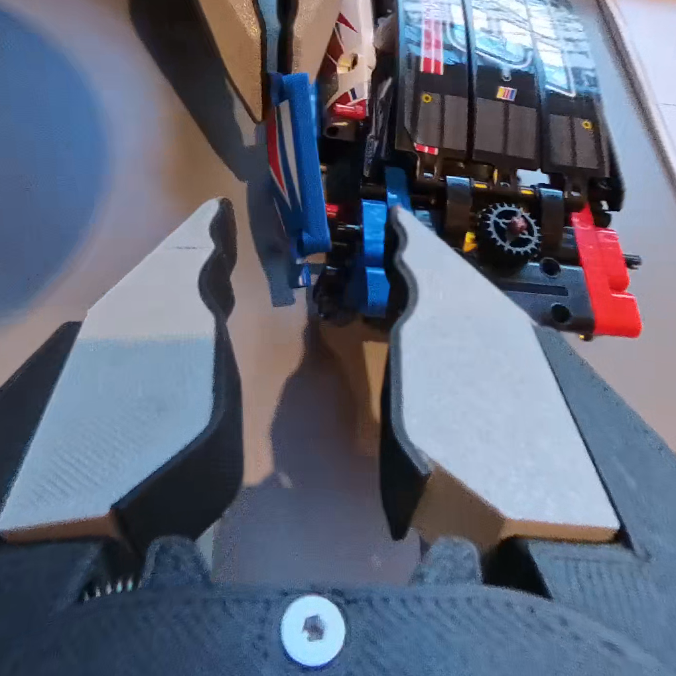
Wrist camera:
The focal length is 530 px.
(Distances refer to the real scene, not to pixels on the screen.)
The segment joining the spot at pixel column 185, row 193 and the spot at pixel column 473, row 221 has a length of 11.1 centimeters.
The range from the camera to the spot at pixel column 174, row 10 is 23.0 centimeters.
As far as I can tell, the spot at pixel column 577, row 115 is 17.5 centimeters from the camera.
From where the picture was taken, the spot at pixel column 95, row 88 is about 20.7 centimeters away.
